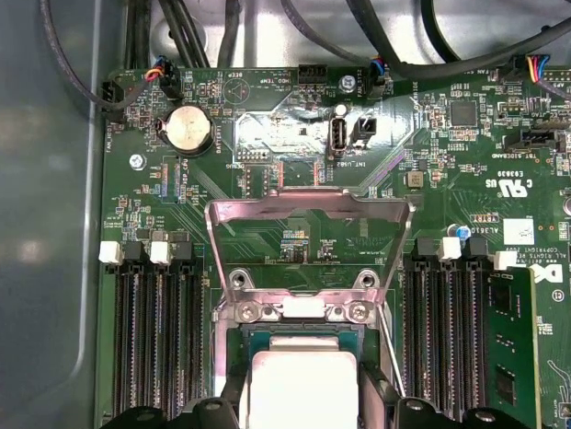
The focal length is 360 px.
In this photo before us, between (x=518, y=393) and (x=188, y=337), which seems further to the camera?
(x=188, y=337)

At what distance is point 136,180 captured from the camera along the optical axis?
16.4 centimetres

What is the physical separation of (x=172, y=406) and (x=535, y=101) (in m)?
0.209

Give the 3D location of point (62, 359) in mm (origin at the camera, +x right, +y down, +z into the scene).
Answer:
(-87, 57, 140)

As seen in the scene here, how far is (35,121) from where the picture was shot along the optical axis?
12.6 cm

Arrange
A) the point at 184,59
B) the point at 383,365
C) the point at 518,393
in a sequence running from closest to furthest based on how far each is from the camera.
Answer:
the point at 518,393 → the point at 383,365 → the point at 184,59

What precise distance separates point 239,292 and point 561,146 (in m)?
0.154

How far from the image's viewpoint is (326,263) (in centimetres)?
15.8

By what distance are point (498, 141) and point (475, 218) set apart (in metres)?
0.036

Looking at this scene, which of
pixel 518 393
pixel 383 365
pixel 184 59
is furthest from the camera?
pixel 184 59

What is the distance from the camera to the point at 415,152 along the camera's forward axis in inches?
6.38

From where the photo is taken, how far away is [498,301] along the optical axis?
0.464ft

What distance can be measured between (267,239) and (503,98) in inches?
4.88

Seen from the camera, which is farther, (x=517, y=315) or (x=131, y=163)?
(x=131, y=163)

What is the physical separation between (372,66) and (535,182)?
89mm

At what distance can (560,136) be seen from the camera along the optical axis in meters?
0.159

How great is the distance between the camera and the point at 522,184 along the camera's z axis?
16.0cm

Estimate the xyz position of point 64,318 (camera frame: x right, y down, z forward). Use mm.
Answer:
(-87, 41, 141)

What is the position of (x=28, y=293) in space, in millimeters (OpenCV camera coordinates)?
(-88, 27, 122)

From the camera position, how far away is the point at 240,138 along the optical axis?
0.164 m

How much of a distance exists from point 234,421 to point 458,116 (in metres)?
0.150

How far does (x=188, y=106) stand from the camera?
0.161 m

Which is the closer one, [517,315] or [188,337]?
[517,315]
